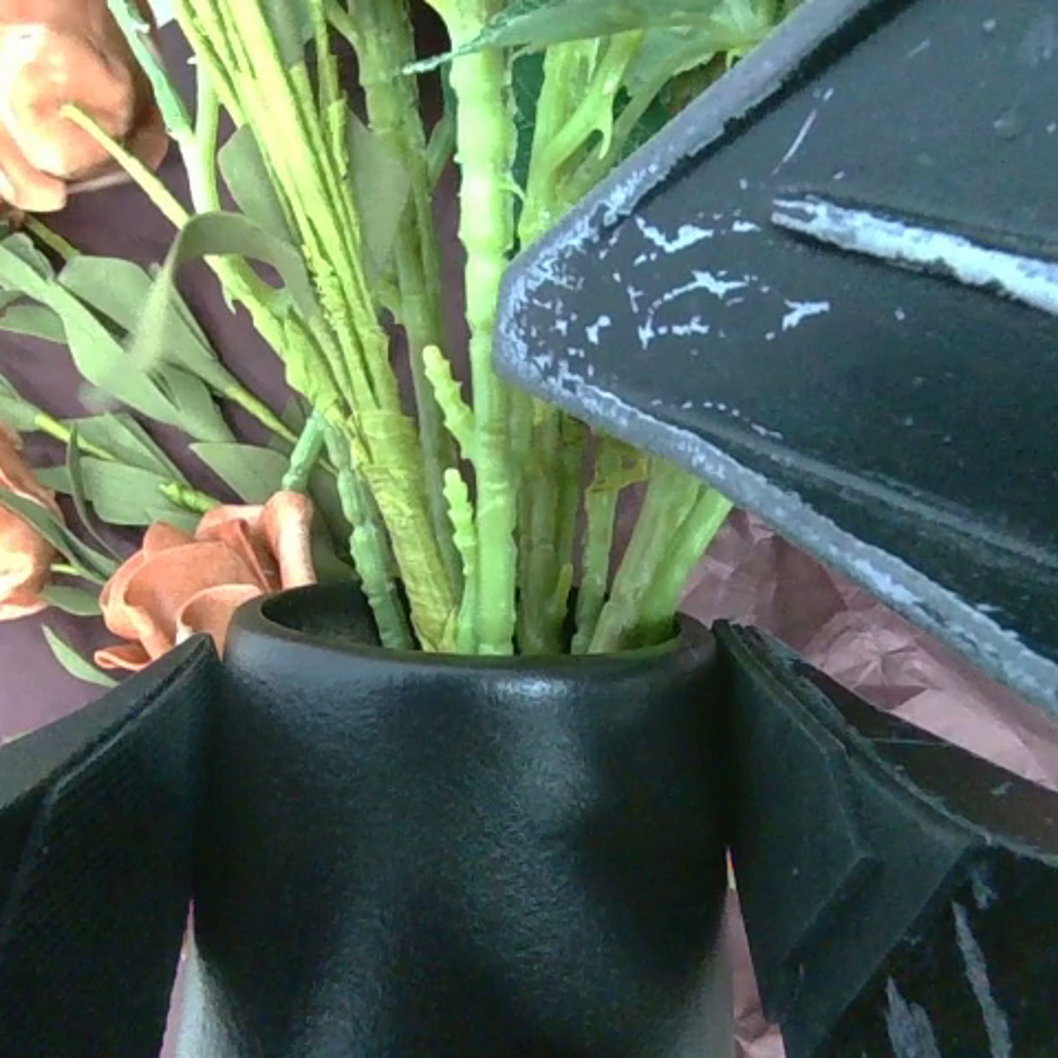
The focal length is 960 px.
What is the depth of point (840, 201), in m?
0.071
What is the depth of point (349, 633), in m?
0.138
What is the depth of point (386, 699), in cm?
10.4
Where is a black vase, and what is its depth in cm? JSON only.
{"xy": [466, 816], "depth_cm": 10.4}
